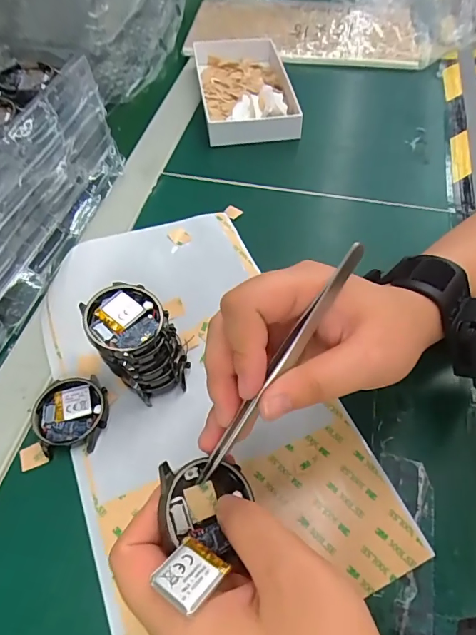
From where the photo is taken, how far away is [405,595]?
0.217m

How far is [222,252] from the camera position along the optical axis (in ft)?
1.173

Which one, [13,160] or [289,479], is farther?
[13,160]

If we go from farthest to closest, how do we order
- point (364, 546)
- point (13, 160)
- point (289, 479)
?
point (13, 160) > point (289, 479) > point (364, 546)

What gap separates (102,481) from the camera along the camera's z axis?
0.854 ft

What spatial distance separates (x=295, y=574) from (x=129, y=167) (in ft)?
1.293

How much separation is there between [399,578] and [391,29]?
2.085 feet

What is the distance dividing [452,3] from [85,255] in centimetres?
65.3

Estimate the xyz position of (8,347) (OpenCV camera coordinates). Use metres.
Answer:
(-0.167, 0.022, 0.322)

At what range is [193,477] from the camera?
199 mm

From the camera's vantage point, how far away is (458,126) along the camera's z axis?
1.509ft

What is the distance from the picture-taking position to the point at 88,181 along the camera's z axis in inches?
15.41

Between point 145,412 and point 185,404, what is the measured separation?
2.6 cm

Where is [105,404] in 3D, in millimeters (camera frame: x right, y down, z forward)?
(-86, 57, 284)

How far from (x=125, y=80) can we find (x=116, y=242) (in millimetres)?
224

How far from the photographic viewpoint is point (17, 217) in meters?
0.318

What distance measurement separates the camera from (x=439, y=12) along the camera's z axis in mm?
612

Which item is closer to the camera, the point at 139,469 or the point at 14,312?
the point at 139,469

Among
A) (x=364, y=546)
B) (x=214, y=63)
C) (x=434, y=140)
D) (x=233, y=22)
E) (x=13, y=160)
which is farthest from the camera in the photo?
(x=233, y=22)

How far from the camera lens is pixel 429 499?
0.244 m

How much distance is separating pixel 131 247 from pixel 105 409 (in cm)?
13.6

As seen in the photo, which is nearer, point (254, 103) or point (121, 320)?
point (121, 320)

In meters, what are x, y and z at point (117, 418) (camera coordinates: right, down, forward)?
(-0.079, 0.066, 0.282)
